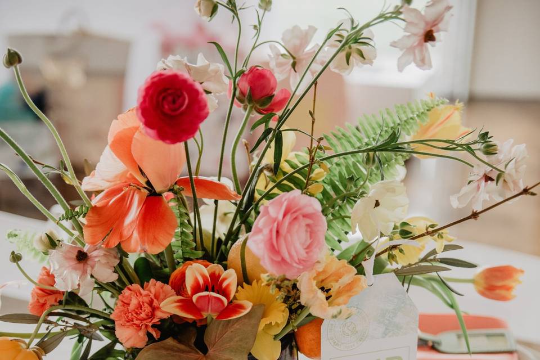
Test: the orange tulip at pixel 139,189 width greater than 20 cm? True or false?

false

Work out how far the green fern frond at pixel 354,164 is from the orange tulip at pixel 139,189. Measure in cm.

18.2 cm

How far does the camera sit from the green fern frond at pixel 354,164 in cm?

64.6 cm

